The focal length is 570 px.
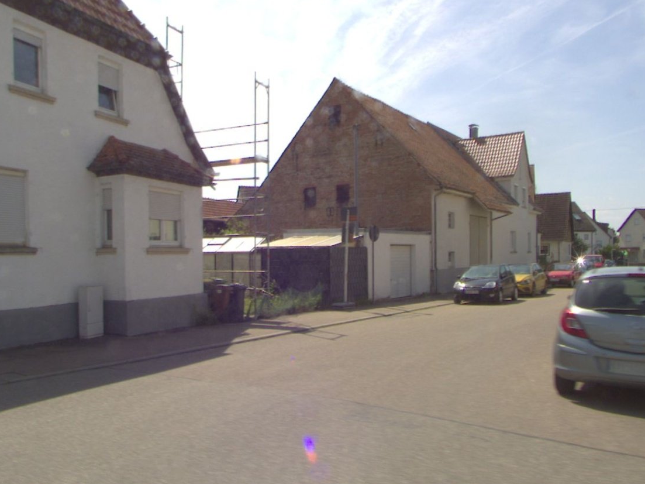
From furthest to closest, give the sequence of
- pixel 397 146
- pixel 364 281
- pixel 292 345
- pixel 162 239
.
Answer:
pixel 397 146 > pixel 364 281 > pixel 162 239 > pixel 292 345

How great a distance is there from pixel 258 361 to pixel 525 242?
120ft

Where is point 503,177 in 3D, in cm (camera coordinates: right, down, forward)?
(1167, -401, 3889)

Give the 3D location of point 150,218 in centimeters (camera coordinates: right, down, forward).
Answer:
(-376, -49, 1226)

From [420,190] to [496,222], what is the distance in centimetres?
1040

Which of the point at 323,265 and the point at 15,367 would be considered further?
the point at 323,265

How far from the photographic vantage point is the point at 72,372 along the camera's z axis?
7.99 metres

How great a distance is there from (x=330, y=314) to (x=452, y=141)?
26396 mm

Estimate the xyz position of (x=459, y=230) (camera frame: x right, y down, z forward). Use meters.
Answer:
(6.78, -0.55, 29.66)

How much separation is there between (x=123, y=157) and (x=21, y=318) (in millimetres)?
3617

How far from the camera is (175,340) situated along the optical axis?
36.6 ft

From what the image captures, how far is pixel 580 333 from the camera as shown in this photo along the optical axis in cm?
671

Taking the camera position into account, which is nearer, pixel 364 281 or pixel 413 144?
pixel 364 281

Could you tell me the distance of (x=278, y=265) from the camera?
19681 mm

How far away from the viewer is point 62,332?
35.3ft

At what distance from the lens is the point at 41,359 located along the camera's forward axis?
887 centimetres

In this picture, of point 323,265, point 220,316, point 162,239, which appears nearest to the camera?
point 162,239

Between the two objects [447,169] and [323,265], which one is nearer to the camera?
[323,265]

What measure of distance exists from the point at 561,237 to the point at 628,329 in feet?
213

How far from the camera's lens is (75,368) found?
8.16 metres

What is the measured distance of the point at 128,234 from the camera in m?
11.6

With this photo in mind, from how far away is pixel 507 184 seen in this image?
39.1 meters

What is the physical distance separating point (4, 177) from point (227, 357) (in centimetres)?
508
